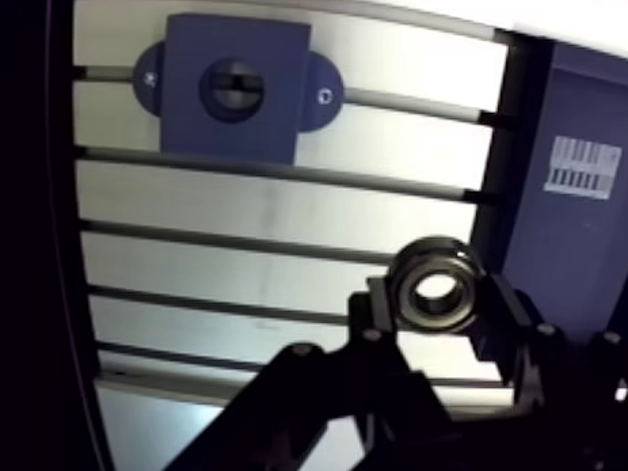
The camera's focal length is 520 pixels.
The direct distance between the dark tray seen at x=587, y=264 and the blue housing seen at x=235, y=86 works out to 10 in.
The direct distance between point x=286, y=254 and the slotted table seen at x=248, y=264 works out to 1 in.
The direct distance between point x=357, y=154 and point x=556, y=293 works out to 7 in.
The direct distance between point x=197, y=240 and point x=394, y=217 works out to 5 in.
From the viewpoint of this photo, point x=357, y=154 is 12 in away.
